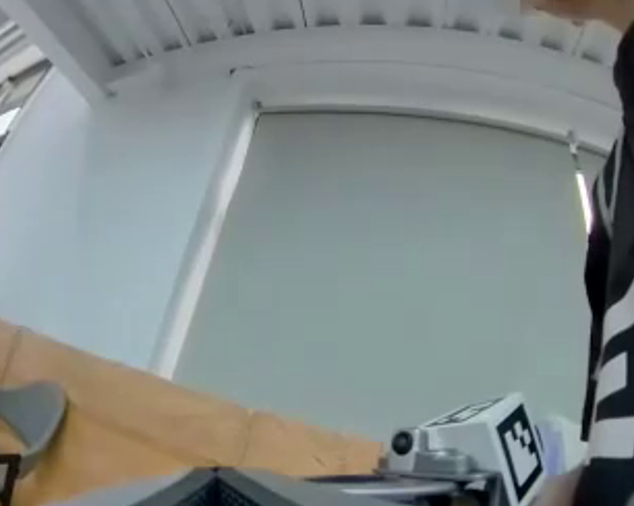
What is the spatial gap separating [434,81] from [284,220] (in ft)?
3.640

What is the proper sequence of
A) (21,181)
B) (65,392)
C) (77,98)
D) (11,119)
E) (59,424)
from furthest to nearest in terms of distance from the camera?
(11,119) → (77,98) → (21,181) → (65,392) → (59,424)

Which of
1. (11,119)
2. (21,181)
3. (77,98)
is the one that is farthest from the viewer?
(11,119)

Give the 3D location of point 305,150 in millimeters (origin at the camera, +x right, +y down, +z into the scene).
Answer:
(-45, -541, 1683)

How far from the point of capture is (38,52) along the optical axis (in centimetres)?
329.8

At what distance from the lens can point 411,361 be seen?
3.912 ft

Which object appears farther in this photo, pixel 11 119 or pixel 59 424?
pixel 11 119

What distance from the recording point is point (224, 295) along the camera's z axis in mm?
1322

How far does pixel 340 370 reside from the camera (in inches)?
46.33

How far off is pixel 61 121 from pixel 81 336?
6.258ft

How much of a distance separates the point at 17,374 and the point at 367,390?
155.7 cm

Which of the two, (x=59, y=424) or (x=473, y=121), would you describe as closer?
(x=59, y=424)

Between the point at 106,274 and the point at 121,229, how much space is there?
25.0cm

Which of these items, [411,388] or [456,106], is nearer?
[411,388]

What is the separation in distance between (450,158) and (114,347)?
1812mm

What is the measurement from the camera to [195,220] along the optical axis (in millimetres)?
1308

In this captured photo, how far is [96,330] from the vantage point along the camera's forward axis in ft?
3.545

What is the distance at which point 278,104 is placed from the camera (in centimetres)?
182.6

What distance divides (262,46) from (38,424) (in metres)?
2.209

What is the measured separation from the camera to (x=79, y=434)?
0.818 metres

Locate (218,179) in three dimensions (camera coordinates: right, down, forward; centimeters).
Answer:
(-46.0, -37.2, 148.0)

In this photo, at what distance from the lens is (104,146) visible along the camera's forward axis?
1.624m

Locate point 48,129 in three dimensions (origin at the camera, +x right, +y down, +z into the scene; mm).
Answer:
(-2013, -1112, 1850)
